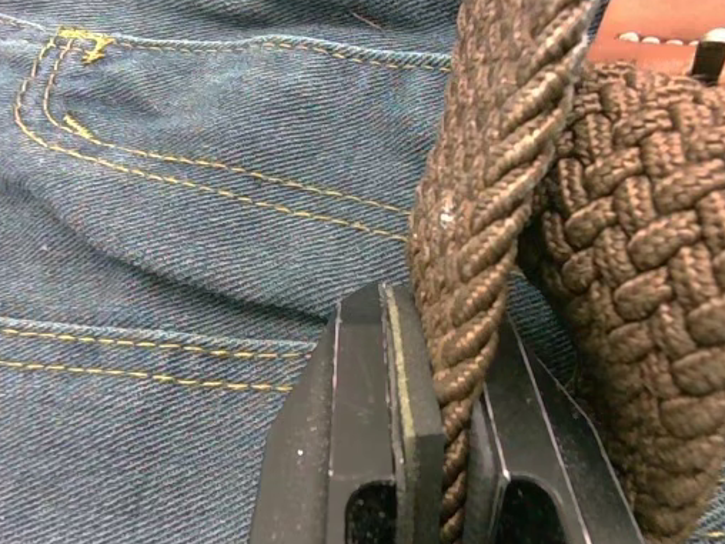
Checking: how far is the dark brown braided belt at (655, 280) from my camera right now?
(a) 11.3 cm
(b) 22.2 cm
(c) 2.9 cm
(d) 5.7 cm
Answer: (d) 5.7 cm
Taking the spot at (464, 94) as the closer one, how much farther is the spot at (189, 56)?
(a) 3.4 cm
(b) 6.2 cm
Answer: (b) 6.2 cm
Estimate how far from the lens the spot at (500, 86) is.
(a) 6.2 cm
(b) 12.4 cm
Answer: (a) 6.2 cm
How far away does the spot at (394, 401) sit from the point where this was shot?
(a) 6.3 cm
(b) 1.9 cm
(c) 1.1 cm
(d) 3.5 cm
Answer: (a) 6.3 cm
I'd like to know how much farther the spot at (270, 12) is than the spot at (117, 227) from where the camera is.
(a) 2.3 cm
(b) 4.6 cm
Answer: (a) 2.3 cm
